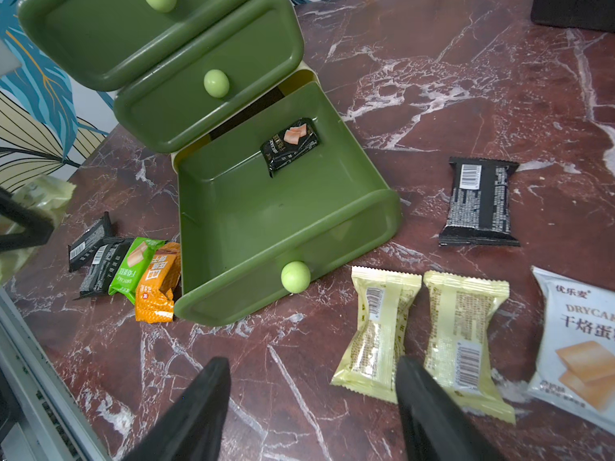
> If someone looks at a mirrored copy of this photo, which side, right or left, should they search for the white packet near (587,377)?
left
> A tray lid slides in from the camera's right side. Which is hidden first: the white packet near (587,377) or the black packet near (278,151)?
the white packet
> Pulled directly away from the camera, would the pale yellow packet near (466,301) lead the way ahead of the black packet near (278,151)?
no
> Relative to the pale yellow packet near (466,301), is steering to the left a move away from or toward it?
away from
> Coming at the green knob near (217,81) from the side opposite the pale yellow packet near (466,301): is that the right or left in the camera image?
left
